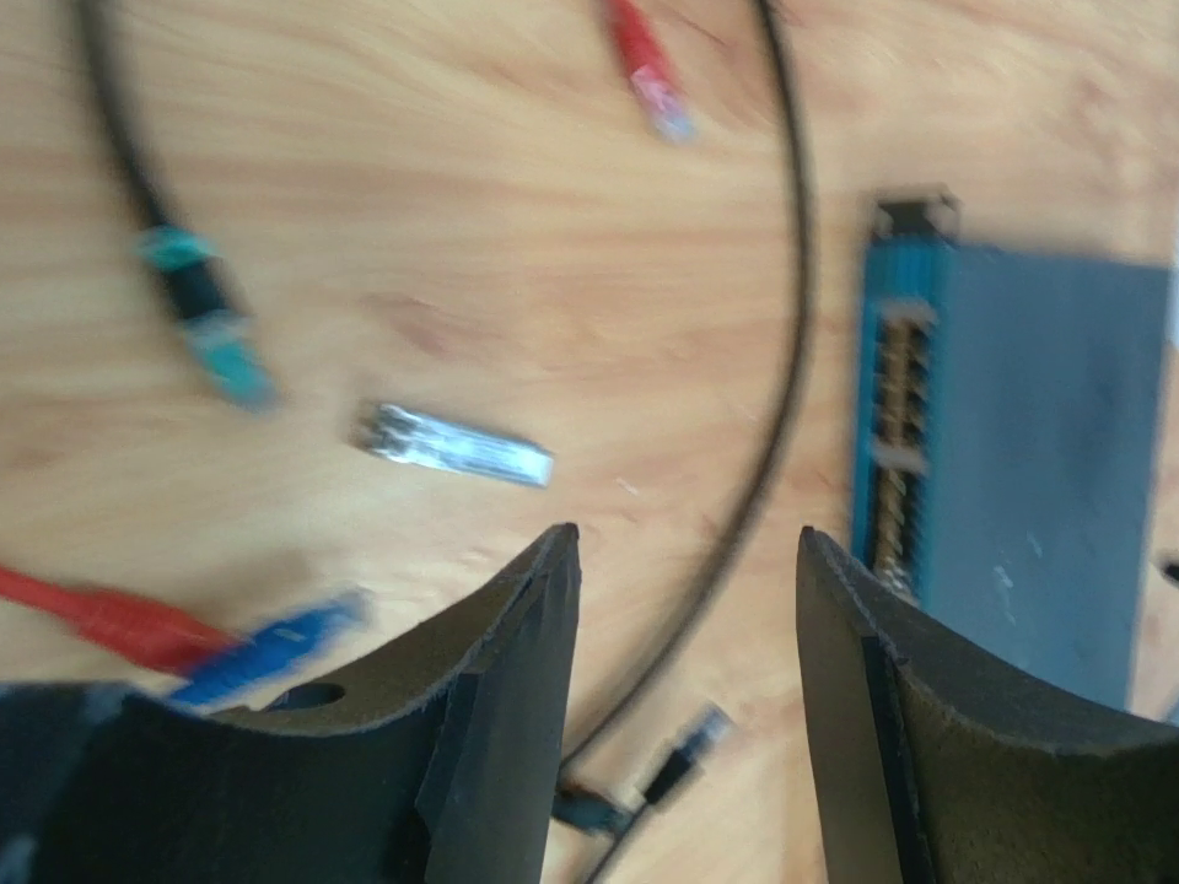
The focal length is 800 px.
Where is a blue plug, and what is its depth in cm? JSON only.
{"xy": [274, 648], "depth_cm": 19.5}
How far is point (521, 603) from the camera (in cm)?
10.2
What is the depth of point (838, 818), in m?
0.104
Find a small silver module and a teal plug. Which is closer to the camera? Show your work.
Small silver module: at (451, 442), depth ≈ 23.9 cm
Teal plug: at (210, 322), depth ≈ 18.4 cm
Compare the depths: 18.4 < 23.9
Closer to the camera: teal plug
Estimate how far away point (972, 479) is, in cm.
37.6
